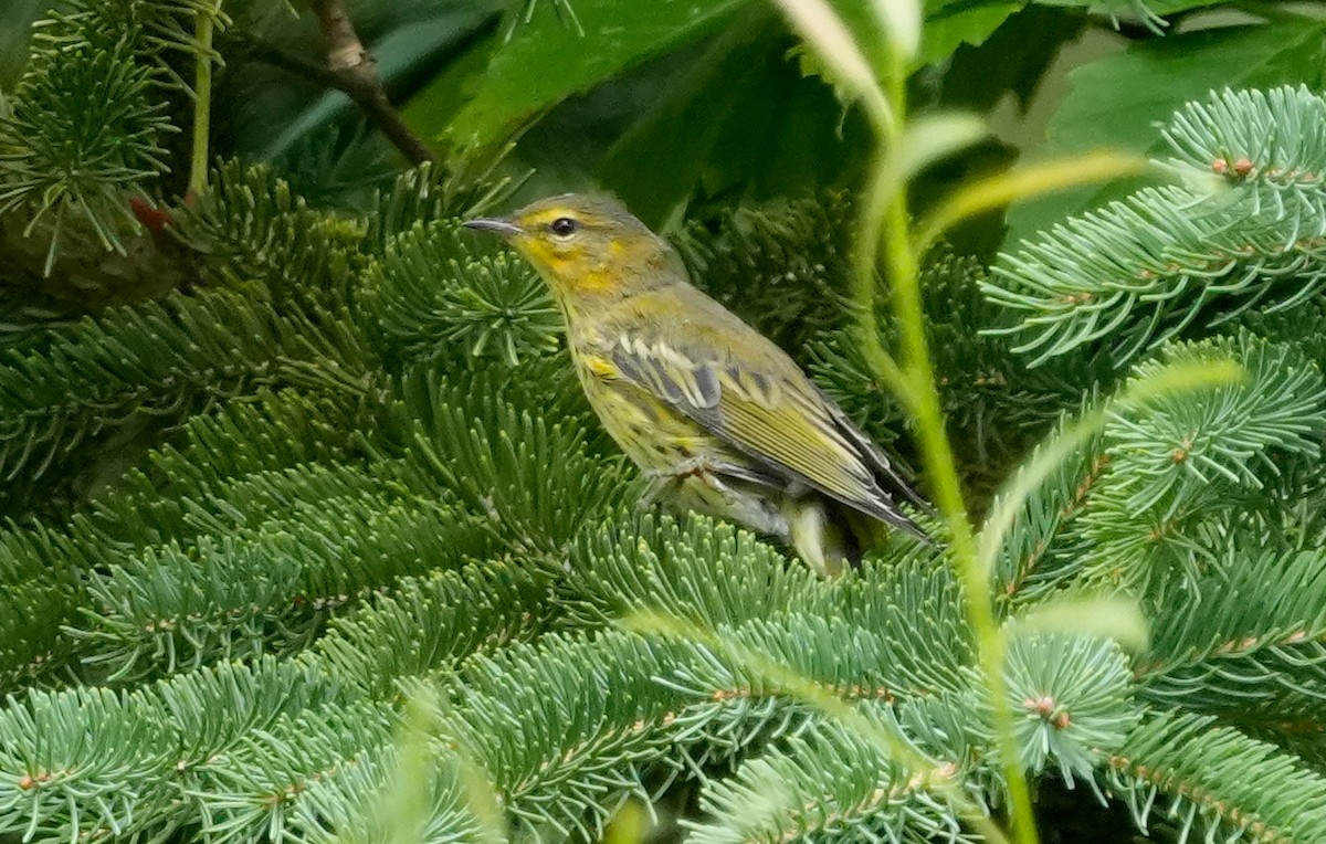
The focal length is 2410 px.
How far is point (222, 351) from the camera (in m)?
0.446
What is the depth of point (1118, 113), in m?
0.447
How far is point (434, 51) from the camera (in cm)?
52.4
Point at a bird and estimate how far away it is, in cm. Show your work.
Location: (702, 389)
Endpoints: (515, 213), (861, 539)
Size in pixels = √((861 - 515)² + (539 - 213)²) = 475 px
True size ≈ 10.2 cm
Distance = focal length × true size / size in pixels = 2410 × 10.2 / 475 = 51.8 cm
